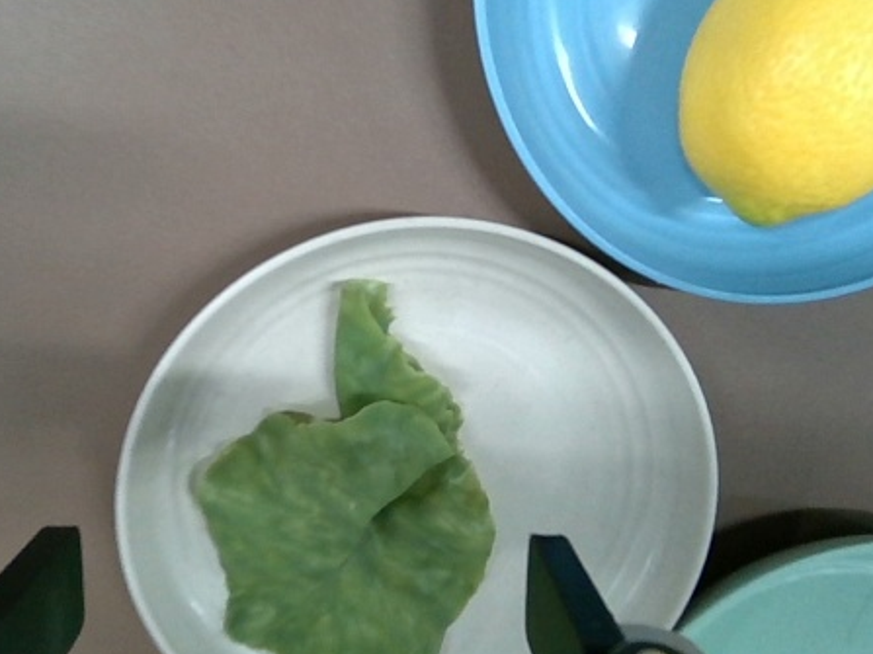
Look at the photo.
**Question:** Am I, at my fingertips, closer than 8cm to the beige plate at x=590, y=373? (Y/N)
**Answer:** N

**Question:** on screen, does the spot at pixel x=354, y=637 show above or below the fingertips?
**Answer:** below

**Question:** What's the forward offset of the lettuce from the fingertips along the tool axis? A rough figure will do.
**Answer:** 9cm

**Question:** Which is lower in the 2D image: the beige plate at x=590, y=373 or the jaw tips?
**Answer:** the jaw tips

